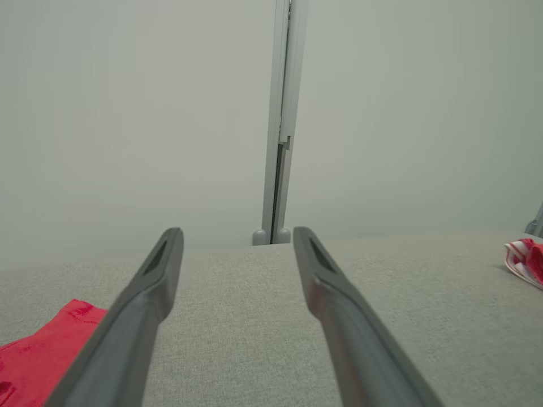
**Question:** what is distance of the surface at 474,64 to the camera
**Answer:** 78.2 centimeters

**Question:** How far are the surface at 524,371 and the surface at 409,33 from each other?
**Answer:** 73.5 centimeters

**Question:** The surface at 503,379: more than 14 centimeters from the lens or not? (Y/N)
**Answer:** Y

**Question:** Measure how far the surface at 474,64 and the surface at 503,379 are from each other.
**Answer:** 82.4 centimeters

**Question:** Guess how far the surface at 409,33 is from the lens.
**Answer:** 70.9 centimeters

**Question:** Need to know if the surface at 4,363 is further from the camera than the surface at 524,371. (Y/N)
**Answer:** N

**Question:** Of the two, the surface at 294,386 and the surface at 7,212, which is closest to the camera?
**Answer:** the surface at 294,386

